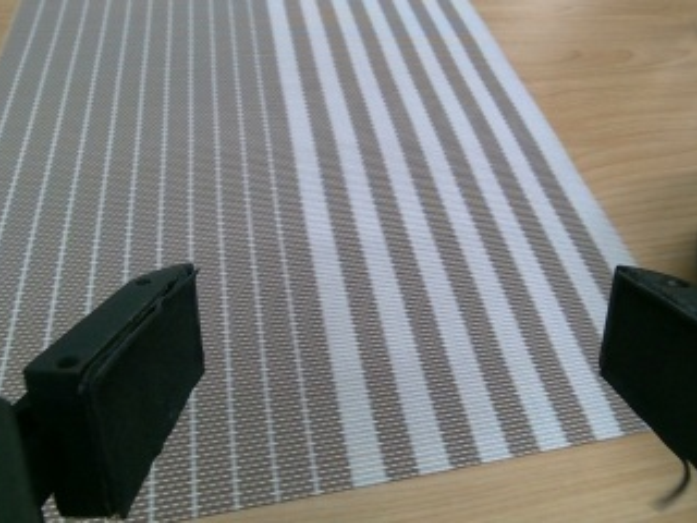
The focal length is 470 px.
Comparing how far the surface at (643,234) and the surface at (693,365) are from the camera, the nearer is the surface at (693,365).
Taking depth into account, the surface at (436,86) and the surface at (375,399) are 0.20 metres apart.
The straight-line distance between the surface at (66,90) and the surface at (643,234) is 0.31 metres.
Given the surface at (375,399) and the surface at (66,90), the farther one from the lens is the surface at (66,90).
